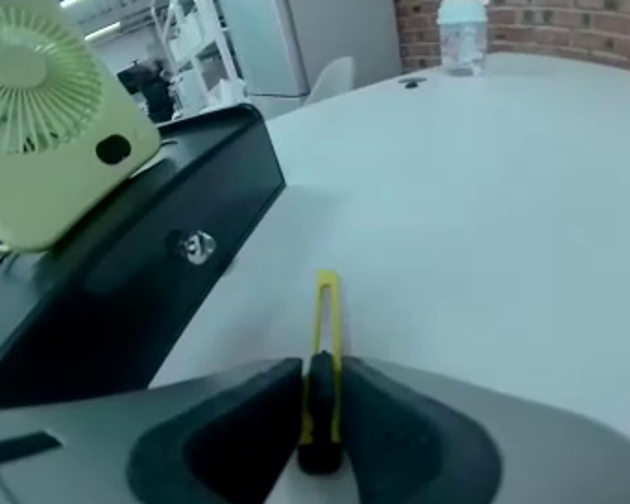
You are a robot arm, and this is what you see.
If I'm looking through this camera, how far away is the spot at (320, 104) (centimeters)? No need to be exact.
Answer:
47
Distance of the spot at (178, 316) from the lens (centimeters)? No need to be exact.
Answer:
16
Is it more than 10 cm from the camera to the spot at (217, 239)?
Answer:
Yes
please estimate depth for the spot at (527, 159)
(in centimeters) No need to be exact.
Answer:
20
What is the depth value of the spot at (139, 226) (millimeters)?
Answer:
129
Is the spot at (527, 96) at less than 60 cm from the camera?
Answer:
Yes
